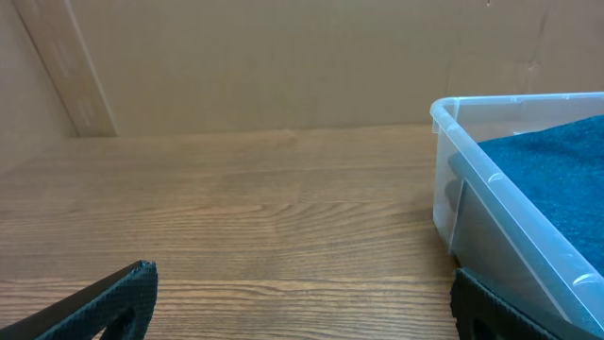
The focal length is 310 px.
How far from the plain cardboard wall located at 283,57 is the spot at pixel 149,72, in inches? 10.3in.
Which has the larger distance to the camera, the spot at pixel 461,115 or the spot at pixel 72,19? The spot at pixel 72,19.
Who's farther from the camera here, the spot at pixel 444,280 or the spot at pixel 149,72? The spot at pixel 149,72.
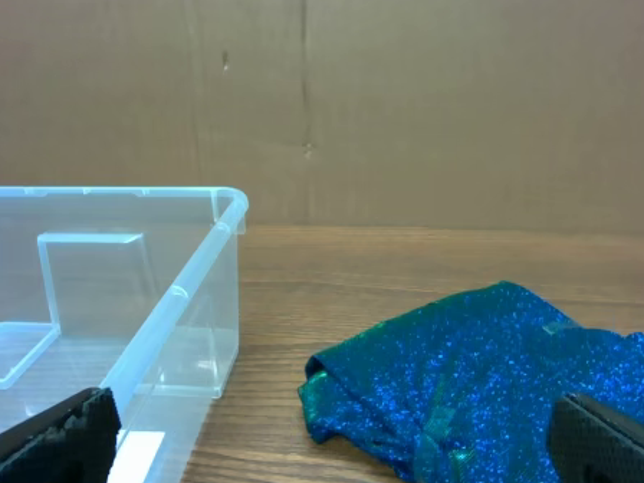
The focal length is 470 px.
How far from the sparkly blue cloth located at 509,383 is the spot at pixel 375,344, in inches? 3.7in.
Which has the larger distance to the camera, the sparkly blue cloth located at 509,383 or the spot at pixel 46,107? The spot at pixel 46,107.
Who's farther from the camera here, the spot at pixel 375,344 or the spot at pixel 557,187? The spot at pixel 557,187.
